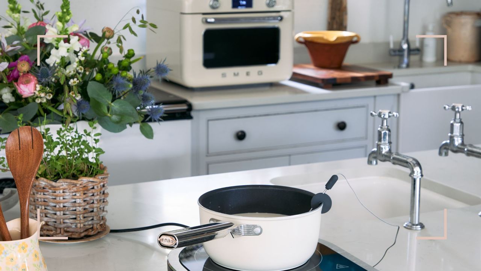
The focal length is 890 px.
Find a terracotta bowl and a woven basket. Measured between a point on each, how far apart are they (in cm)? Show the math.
Terracotta bowl: at (327, 46), depth ≈ 351.4 cm
Woven basket: at (71, 206), depth ≈ 163.7 cm
Offset across the image ≈ 81.5 cm
Depth offset = 351.4 − 163.7 = 187.7 cm
Distance = √(offset across the image² + depth offset²) = √(81.5² + 187.7²) = 204.6 cm
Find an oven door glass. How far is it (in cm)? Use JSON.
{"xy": [241, 47], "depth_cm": 320.8}
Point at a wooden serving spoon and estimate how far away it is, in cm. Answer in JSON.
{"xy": [24, 166], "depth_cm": 138.8}
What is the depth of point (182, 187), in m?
2.009
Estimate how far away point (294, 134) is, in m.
3.203
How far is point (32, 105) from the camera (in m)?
1.666
